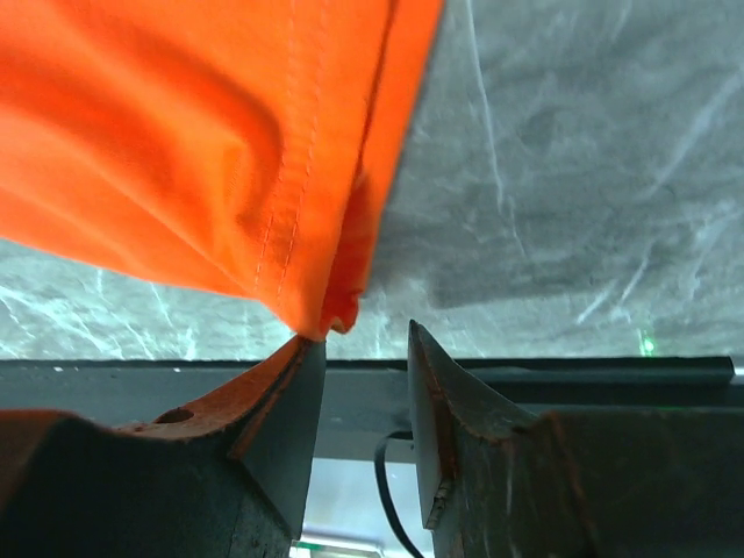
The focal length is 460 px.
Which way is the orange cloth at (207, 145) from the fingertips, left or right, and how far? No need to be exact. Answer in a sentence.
The lateral offset of the orange cloth at (207, 145) from the gripper fingertips is 0.04 m to the left.
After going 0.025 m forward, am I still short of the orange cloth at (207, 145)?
no
